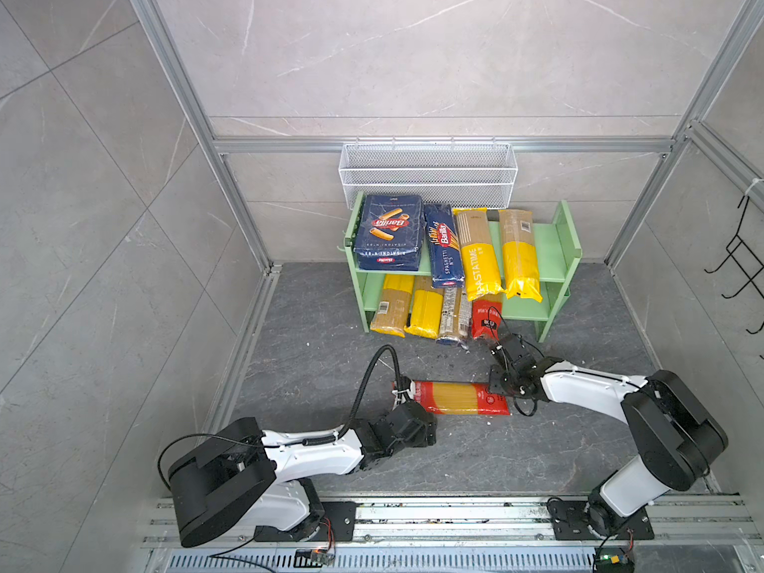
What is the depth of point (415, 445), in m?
0.686
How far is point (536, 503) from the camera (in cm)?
78.6
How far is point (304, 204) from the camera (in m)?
1.086
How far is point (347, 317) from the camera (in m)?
1.093
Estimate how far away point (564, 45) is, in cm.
77.8
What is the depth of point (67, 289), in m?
0.572
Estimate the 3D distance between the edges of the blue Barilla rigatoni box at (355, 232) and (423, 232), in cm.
15.4
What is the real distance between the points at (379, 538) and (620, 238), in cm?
108.5
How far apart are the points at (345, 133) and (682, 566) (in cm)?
119.2
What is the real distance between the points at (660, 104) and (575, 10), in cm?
32.5
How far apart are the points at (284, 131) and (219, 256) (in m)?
0.388
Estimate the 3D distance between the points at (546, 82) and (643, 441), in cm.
76.7
